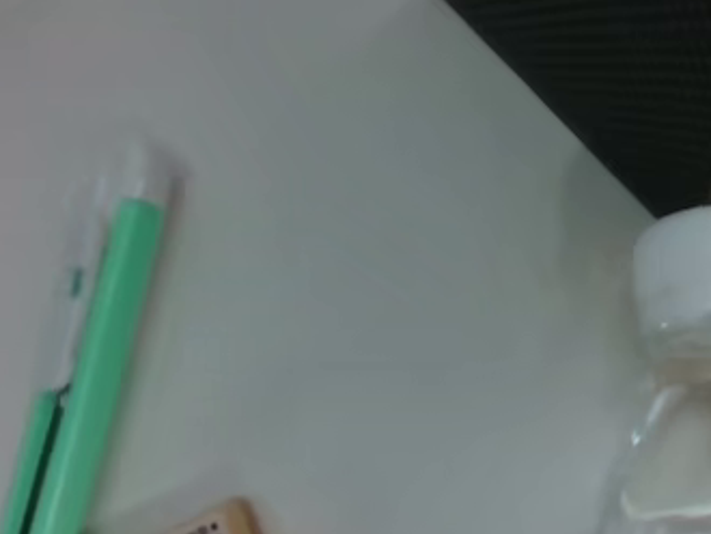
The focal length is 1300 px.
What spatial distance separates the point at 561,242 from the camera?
236 mm

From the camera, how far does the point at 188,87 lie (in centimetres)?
25.3

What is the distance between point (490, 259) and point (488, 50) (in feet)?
0.14

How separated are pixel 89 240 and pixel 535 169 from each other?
81mm

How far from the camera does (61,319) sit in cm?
23.8

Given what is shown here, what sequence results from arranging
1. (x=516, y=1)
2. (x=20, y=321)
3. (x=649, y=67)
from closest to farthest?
(x=649, y=67) → (x=516, y=1) → (x=20, y=321)

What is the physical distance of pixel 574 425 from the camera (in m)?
0.23

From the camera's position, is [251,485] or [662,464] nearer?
[662,464]

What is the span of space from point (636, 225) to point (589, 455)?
1.70 inches

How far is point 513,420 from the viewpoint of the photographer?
229mm

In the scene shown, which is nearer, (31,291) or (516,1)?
(516,1)

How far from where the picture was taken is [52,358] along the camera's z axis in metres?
0.24

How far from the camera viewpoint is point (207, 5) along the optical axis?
256 mm

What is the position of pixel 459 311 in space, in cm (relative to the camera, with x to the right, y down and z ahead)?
(1.9, 0.8, 23.5)

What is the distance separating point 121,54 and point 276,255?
0.05 meters

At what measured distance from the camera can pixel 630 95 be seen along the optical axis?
202 mm

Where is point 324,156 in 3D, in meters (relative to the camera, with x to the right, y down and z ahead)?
(-0.006, -0.021, 0.246)

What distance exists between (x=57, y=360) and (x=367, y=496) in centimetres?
5.9

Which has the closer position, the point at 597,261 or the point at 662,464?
the point at 662,464

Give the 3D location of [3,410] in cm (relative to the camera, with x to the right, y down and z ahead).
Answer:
(-6.2, 2.6, 24.1)

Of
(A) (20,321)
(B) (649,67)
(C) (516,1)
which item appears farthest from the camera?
(A) (20,321)

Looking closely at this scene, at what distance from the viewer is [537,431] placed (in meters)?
0.23
